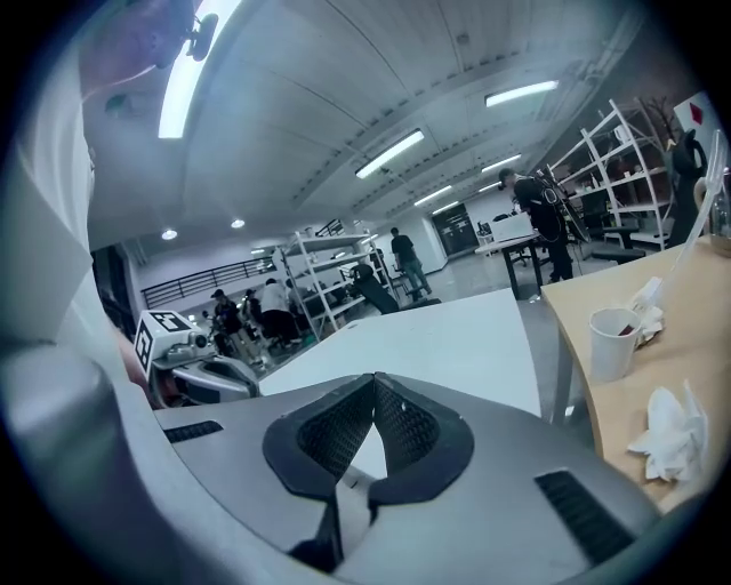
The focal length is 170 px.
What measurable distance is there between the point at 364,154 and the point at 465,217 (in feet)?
14.778

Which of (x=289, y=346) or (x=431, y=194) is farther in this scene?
(x=431, y=194)

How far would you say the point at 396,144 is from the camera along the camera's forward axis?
1.973 meters

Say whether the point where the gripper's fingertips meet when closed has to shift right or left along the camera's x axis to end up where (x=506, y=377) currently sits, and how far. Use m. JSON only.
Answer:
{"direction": "right", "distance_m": 0.206}

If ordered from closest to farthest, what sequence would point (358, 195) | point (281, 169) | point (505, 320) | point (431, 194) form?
point (505, 320), point (281, 169), point (358, 195), point (431, 194)

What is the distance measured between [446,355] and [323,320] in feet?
8.253

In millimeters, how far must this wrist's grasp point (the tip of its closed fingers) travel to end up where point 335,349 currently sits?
588

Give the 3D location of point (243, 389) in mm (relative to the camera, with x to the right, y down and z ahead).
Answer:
(-132, 99, 135)

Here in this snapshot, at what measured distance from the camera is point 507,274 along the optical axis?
9.271 ft

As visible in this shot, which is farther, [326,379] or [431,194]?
[431,194]

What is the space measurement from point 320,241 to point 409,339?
2707 millimetres

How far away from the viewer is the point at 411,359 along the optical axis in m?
0.378

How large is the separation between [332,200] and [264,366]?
368.3cm

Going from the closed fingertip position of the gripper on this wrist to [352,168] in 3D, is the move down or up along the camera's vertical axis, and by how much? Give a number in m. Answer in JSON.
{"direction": "up", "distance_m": 2.313}

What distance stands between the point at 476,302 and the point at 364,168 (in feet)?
8.842

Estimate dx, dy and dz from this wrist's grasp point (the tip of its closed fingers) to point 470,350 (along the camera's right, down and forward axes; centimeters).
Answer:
(20.2, 6.8, 21.0)

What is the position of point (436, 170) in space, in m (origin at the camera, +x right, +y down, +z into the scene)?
(1.655, -3.202, 3.896)

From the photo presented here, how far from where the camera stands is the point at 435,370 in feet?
1.000

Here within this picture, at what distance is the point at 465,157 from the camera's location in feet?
11.377

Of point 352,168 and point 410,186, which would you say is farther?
point 410,186

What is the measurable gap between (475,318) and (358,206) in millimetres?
4697

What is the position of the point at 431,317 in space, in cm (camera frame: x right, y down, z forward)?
(19.6, 9.0, 57.8)

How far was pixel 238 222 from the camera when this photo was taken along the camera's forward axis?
283.2 centimetres

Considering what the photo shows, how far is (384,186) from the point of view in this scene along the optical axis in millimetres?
3898

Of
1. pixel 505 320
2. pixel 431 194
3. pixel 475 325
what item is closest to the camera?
pixel 505 320

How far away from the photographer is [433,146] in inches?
109.97

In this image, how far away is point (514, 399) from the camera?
165 mm
